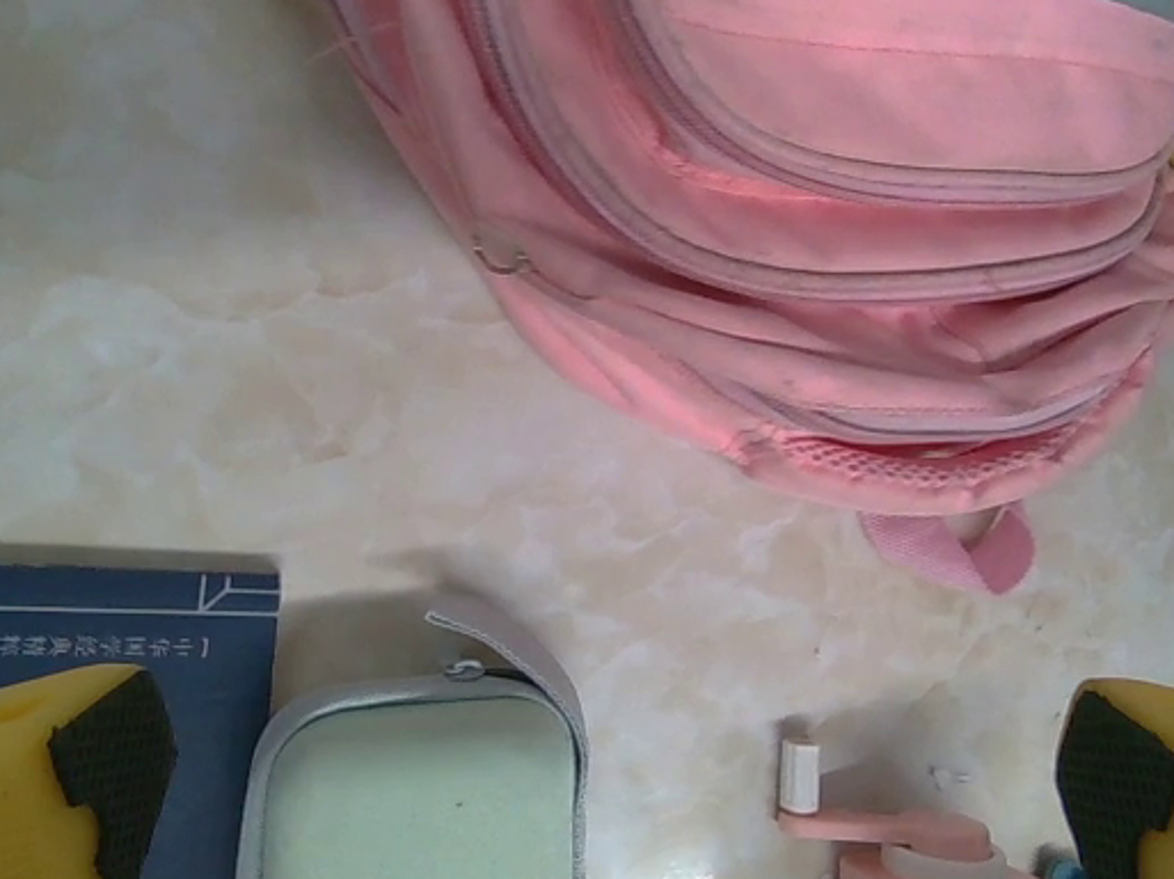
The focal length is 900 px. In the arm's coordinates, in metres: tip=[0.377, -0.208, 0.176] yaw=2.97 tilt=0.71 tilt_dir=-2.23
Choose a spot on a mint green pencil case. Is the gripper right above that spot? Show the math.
Mint green pencil case: at (415, 804)
Where the gripper would land: (386, 605)
Error right in the picture ≈ 0.002 m
Error up in the picture ≈ -0.040 m
Picture right, in the arm's axes = (cos(yaw), sin(yaw)) = (cos(2.97), sin(2.97)) = (-0.985, 0.171)
Picture up, in the arm's axes = (-sin(yaw), cos(yaw)) = (-0.171, -0.985)
Move = error right * picture right + error up * picture up = 0.002 * (-0.985, 0.171) + (-0.040) * (-0.171, -0.985) = (0.005, 0.040) m
Goal = tip + move = (0.377, -0.208) + (0.005, 0.040) = (0.382, -0.168) m
Distance to move = sqrt(0.005^2 + 0.040^2) = 0.040 m
Lined up (within 0.02 m)? 0.040 >= 0.02, so no
